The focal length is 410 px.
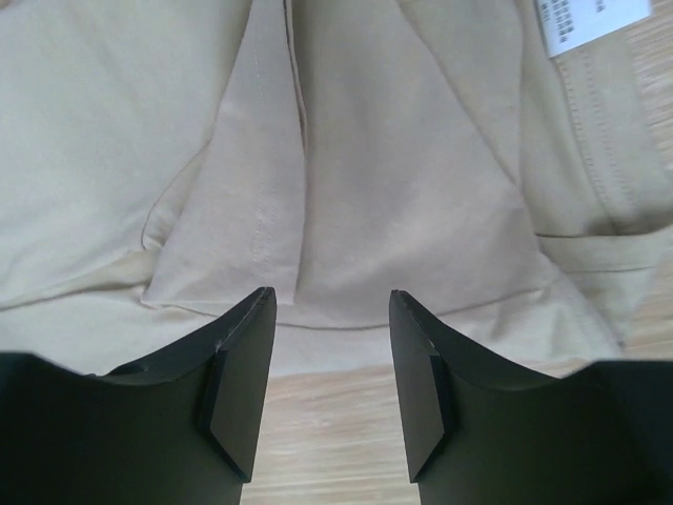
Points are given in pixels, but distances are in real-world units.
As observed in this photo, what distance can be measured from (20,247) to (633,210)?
33.6 cm

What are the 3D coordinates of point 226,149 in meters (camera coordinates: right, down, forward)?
(-0.054, -0.049, 0.199)

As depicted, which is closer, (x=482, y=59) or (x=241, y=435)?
(x=241, y=435)

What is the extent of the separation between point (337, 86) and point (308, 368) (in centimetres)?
16.3

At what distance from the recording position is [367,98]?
6.94 inches

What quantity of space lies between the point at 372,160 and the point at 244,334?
112mm

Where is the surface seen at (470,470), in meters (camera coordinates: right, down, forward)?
(0.022, 0.036, 0.067)

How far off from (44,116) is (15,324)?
0.557ft

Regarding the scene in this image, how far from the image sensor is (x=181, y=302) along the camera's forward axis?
24.3cm

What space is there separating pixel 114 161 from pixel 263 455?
8.89 inches

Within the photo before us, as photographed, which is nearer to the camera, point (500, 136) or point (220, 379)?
point (220, 379)

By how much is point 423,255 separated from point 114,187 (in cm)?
16.7

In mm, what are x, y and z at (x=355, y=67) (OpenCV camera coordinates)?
(7, -77, 172)

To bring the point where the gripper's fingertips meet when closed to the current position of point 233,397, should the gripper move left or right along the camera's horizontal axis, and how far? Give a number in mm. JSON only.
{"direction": "left", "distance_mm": 21}

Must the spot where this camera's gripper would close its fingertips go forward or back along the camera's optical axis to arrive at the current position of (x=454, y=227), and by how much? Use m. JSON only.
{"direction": "forward", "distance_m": 0.045}

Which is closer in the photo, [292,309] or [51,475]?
[51,475]

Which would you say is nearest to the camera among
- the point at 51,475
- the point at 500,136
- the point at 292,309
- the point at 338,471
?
the point at 51,475

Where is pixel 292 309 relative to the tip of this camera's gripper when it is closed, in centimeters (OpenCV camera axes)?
(-2.3, 1.5, 8.7)

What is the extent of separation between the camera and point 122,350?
0.282 meters

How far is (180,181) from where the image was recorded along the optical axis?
0.211m

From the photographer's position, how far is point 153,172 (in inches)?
8.32

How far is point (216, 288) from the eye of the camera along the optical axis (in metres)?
0.238

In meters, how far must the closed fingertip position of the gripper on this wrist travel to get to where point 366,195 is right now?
0.067

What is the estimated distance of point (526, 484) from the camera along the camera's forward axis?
5.2 centimetres

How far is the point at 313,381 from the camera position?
0.849 ft

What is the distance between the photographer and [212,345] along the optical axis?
0.092 meters

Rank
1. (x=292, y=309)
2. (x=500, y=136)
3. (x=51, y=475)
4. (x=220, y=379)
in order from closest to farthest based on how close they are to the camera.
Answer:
(x=51, y=475) < (x=220, y=379) < (x=500, y=136) < (x=292, y=309)
